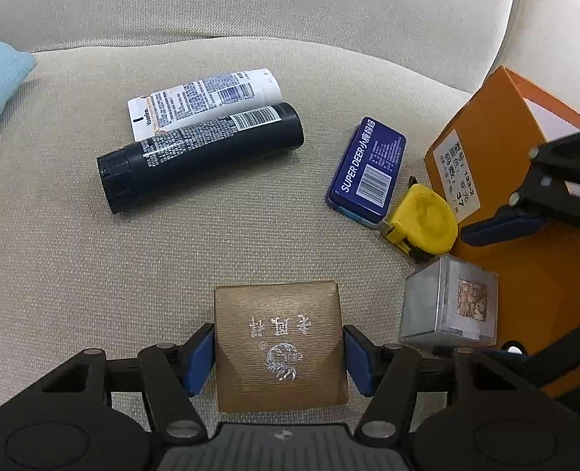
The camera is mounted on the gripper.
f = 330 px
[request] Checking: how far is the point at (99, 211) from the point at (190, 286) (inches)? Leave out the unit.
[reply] 3.1
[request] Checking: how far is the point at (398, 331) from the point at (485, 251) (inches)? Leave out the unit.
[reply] 3.0
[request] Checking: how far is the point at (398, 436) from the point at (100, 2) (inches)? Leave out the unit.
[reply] 16.8
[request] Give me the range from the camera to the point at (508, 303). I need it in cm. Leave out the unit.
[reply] 15.8
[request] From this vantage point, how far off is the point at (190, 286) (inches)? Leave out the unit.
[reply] 7.0
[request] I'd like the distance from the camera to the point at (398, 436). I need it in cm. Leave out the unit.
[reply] 5.6
